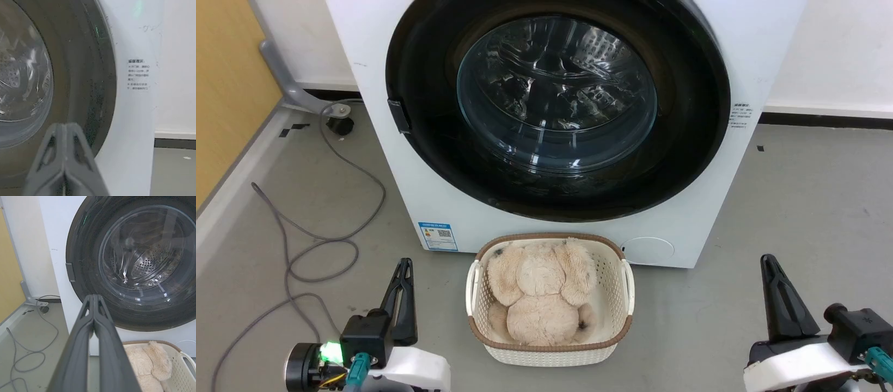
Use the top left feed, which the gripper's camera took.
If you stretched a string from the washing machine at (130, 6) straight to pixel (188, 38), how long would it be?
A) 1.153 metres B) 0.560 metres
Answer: B) 0.560 metres
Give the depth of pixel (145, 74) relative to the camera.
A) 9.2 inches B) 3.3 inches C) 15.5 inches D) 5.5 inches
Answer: C) 15.5 inches
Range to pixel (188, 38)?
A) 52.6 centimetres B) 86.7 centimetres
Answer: B) 86.7 centimetres
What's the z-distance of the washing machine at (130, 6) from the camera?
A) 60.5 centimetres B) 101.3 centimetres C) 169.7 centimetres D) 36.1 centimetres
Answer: D) 36.1 centimetres
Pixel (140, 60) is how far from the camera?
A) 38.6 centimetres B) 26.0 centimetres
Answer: A) 38.6 centimetres
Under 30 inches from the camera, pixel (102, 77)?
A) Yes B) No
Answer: A) Yes
